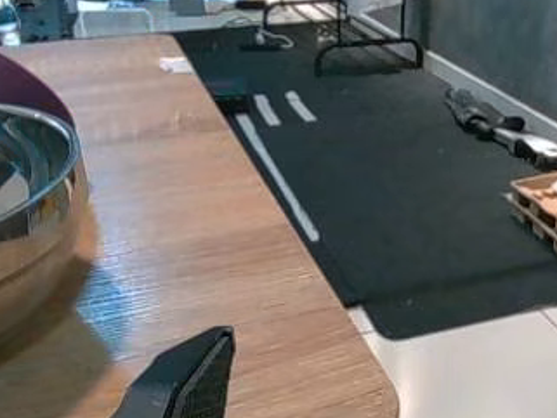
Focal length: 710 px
Given point 66,203 and point 216,214, the farther one from the lens is point 216,214.
Given point 127,224 and point 278,342, the farther one from the lens is point 127,224.
Given point 18,167 and point 181,134, the farther one from the lens is point 181,134.
Point 25,267 has a depth from the camera of 25.3 cm.
